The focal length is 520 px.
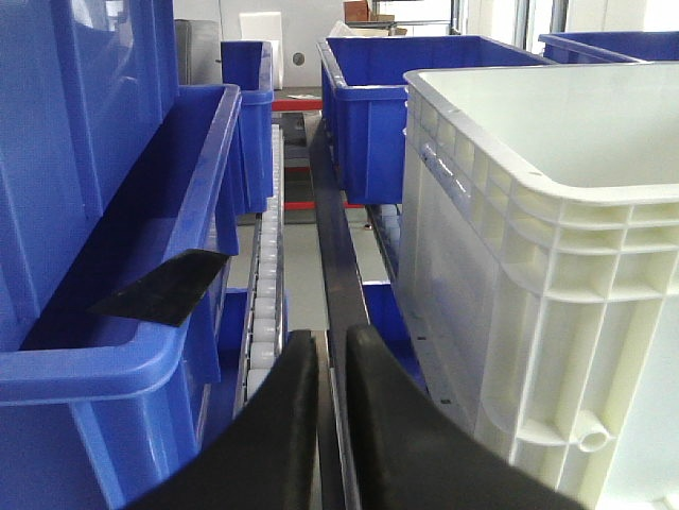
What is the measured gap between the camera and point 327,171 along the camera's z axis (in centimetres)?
84.5

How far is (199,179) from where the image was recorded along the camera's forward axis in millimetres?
354

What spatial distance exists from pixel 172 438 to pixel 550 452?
0.194m

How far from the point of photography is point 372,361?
0.330 feet

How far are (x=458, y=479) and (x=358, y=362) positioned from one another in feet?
0.125

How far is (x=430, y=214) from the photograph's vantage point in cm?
42.4

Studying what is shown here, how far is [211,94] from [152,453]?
0.467 m

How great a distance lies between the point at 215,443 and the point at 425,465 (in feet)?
0.097

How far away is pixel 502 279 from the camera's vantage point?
261 mm

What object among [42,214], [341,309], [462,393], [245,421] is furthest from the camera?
[341,309]

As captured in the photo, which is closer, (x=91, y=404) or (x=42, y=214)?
(x=91, y=404)

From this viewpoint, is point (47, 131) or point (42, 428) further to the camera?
point (47, 131)

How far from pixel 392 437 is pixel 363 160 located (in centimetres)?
64.5

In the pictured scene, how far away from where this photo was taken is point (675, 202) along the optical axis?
215mm

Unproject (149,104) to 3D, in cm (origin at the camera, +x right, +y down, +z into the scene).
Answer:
(-15.4, -11.2, 46.7)

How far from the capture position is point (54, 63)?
0.263 meters

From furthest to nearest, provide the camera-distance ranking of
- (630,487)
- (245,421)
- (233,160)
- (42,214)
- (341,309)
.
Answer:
(233,160) → (341,309) → (630,487) → (42,214) → (245,421)

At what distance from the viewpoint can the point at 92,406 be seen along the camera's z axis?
0.667 feet

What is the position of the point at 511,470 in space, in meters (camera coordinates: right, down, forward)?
(0.024, 0.030, 0.067)

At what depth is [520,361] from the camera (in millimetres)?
260

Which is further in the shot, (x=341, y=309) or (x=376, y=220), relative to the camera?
(x=376, y=220)

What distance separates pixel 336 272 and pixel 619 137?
0.289m

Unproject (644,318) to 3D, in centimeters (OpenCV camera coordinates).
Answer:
(14.6, 3.9, 24.2)
